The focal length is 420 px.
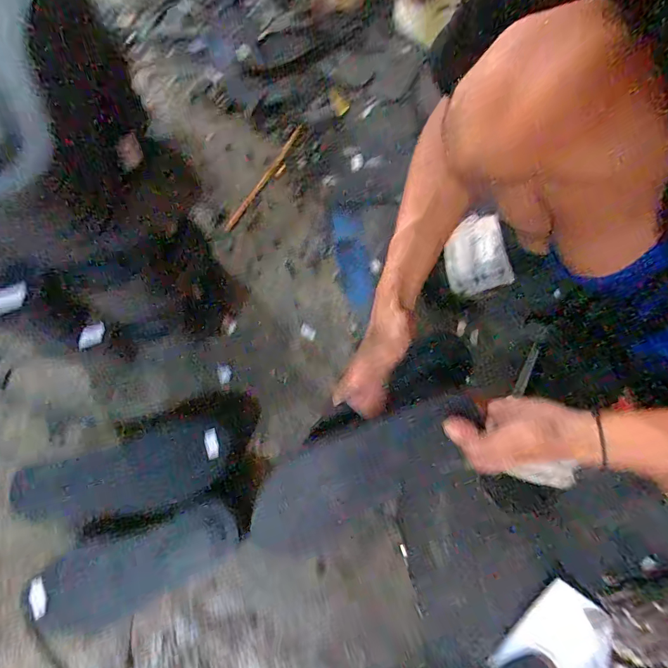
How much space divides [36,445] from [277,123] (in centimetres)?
63.5

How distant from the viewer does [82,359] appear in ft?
1.850

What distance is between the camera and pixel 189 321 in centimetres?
61.4

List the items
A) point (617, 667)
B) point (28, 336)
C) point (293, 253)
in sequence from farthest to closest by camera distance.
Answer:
point (293, 253) > point (28, 336) > point (617, 667)

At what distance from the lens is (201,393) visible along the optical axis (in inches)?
23.05

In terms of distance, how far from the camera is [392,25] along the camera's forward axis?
0.771 m

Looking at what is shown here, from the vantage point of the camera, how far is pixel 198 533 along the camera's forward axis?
518mm

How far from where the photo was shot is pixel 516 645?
472mm

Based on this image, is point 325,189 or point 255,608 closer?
point 255,608

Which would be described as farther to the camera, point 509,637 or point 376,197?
point 376,197

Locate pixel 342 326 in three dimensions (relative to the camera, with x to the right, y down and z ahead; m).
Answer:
(0.013, -0.012, 0.637)

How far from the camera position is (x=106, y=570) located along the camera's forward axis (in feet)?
1.577

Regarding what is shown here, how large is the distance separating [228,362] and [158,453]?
15.0cm

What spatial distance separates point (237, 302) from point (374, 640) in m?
0.475

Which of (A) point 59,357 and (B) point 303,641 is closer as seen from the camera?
(B) point 303,641

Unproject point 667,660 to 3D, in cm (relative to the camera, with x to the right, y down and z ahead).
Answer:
(35.6, 35.0, 44.8)

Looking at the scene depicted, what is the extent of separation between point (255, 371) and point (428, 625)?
387 mm

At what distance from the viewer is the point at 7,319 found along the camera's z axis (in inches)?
21.45

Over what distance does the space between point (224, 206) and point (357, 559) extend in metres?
0.551

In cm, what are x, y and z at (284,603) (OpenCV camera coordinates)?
(-6.1, 33.1, 51.5)

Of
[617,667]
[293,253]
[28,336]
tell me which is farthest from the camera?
[293,253]

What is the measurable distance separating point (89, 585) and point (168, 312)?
1.126 ft

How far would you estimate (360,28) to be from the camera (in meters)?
0.778
